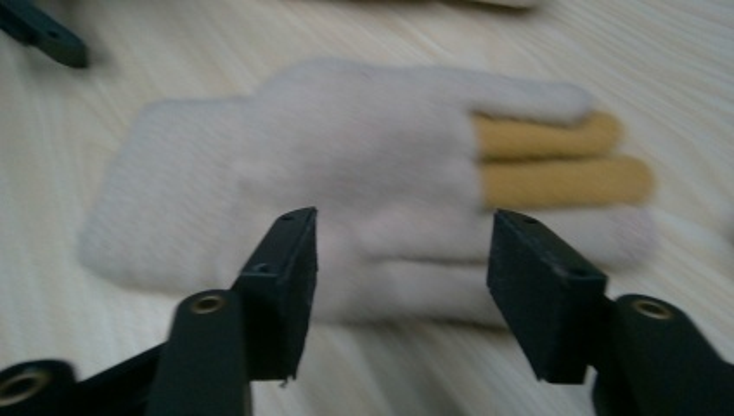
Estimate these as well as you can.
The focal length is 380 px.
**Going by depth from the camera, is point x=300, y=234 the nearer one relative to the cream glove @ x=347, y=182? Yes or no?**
yes

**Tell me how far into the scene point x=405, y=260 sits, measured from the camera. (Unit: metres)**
0.134 metres

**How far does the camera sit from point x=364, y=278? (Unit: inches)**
5.2 inches

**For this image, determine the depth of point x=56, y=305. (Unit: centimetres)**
13.4 centimetres

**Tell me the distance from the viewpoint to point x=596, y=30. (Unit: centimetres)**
18.4 centimetres

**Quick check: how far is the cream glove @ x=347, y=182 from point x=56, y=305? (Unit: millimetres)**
113 millimetres

